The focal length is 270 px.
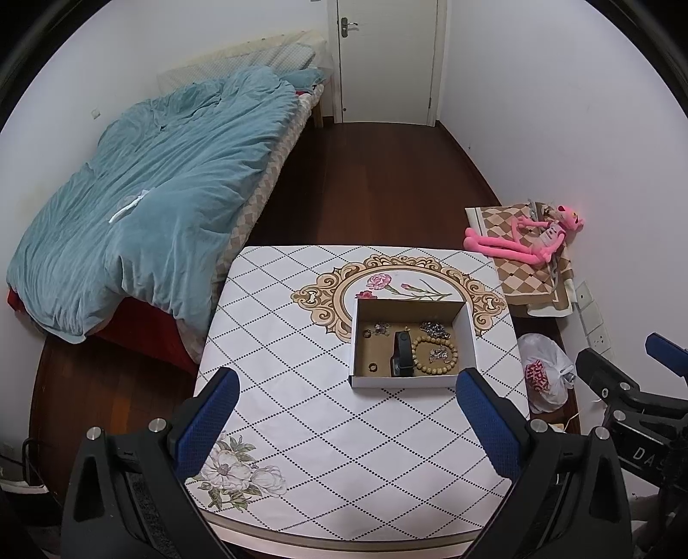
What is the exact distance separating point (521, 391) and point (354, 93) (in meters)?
2.404

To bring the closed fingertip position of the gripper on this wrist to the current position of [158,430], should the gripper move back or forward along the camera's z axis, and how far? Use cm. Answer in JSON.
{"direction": "back", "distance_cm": 6.9}

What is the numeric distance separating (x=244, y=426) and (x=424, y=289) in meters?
0.398

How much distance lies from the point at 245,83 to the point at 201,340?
153.7cm

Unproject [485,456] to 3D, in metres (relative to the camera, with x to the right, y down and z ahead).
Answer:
(0.216, 0.254, 0.308)

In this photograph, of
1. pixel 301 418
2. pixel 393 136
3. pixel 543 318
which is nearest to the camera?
pixel 301 418

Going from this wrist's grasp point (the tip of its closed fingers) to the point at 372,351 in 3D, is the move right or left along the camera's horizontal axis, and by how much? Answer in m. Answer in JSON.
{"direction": "right", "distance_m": 0.043}

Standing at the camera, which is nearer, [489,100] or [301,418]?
[301,418]

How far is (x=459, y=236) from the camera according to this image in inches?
47.40

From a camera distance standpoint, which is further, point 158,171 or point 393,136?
point 393,136

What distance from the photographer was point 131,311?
47.1 centimetres

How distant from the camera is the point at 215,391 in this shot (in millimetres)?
89

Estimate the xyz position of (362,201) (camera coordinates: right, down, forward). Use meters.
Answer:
(0.088, -0.487, 1.357)

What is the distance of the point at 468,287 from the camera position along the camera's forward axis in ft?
1.594

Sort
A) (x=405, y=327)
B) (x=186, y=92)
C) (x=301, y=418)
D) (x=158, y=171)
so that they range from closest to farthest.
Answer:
(x=301, y=418), (x=405, y=327), (x=158, y=171), (x=186, y=92)

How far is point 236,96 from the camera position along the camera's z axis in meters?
1.076

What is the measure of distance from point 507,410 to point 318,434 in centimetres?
33.5

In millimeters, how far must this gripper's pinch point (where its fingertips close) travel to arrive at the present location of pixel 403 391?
292

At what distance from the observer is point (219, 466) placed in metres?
0.309

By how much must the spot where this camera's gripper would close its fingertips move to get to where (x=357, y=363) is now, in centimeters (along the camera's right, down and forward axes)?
(2.0, 7.8, 27.8)

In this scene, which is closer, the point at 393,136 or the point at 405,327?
the point at 405,327

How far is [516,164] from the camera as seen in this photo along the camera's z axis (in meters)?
1.004

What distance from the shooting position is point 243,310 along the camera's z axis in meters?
0.471

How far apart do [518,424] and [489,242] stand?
93.5cm

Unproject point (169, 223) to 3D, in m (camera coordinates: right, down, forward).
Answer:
(-0.334, -0.131, 0.408)

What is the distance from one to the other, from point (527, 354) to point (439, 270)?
54.4 centimetres

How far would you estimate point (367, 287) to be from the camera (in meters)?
0.493
